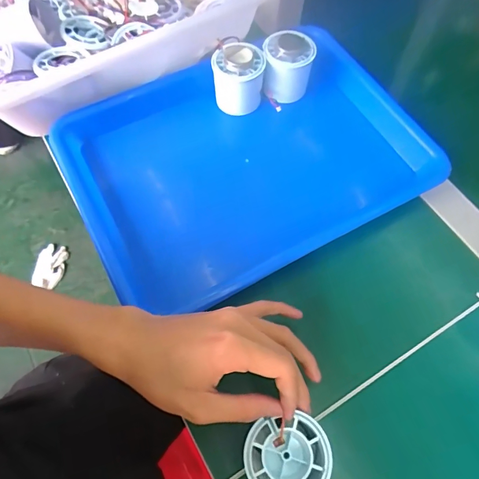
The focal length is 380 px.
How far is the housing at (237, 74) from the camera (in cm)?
41.7
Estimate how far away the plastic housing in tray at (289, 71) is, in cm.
42.2
